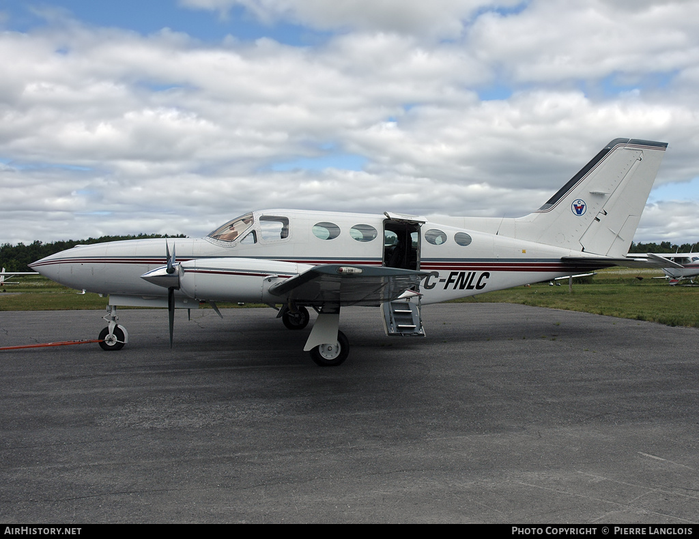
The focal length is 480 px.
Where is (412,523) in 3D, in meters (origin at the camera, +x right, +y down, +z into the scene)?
(0.45, 1.81, 3.40)

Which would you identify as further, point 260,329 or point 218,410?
point 260,329

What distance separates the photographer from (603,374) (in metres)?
8.13

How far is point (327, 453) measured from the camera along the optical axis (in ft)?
15.5

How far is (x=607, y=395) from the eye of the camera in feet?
22.5

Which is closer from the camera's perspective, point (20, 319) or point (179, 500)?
point (179, 500)

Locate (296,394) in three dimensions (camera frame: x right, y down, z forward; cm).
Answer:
(-77, 181, 693)

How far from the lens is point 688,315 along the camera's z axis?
51.1 feet

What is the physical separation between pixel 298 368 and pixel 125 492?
4.74 metres

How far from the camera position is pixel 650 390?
7117 mm

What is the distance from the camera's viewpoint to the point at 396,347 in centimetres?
1060

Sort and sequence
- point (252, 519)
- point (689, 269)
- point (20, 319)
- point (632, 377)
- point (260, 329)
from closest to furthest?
1. point (252, 519)
2. point (632, 377)
3. point (260, 329)
4. point (20, 319)
5. point (689, 269)

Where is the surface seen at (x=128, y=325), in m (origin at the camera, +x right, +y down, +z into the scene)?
(-6.55, 1.65, 14.17)

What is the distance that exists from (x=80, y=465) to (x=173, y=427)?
1.17 meters

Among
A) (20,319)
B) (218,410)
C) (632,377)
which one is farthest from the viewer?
(20,319)

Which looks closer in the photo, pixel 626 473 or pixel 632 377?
pixel 626 473

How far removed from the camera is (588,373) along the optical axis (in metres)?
8.17

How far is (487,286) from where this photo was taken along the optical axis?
36.9 feet

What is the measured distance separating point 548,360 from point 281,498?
6.95 metres

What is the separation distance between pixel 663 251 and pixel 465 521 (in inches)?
3200

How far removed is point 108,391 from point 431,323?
9.73 meters

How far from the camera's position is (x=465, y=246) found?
1102 centimetres

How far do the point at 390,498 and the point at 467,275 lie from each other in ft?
25.8
